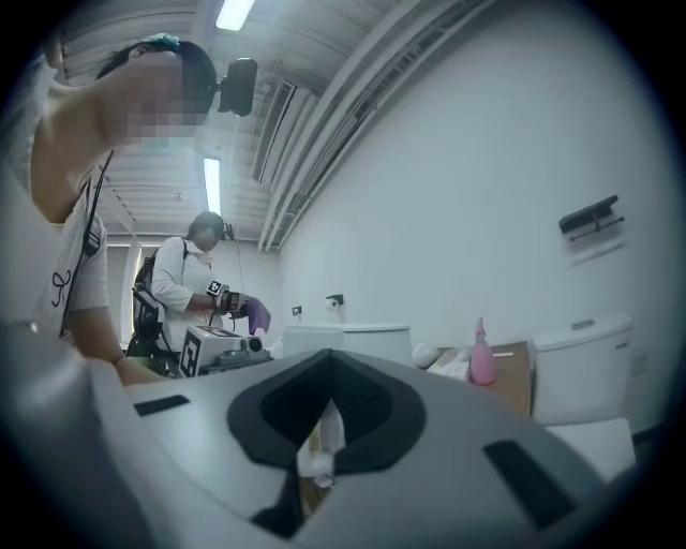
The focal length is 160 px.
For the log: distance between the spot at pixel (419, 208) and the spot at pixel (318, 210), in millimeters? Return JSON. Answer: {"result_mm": 1360}
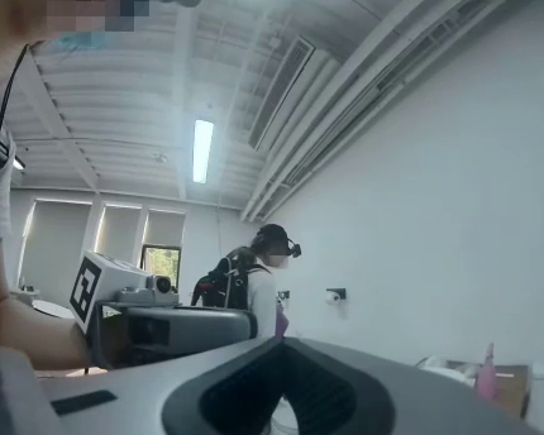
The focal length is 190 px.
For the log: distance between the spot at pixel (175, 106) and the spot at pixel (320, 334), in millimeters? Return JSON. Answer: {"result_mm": 2560}
